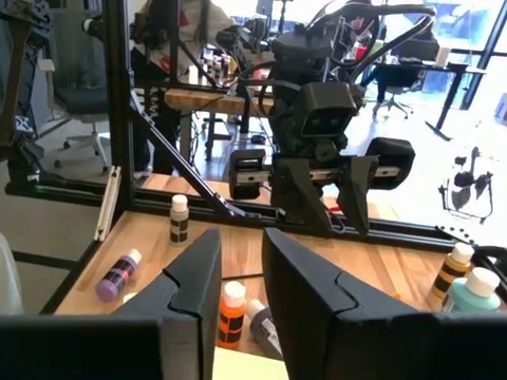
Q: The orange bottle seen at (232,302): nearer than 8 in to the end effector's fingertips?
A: no
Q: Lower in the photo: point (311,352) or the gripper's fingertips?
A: point (311,352)
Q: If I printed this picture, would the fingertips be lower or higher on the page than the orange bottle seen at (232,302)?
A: higher
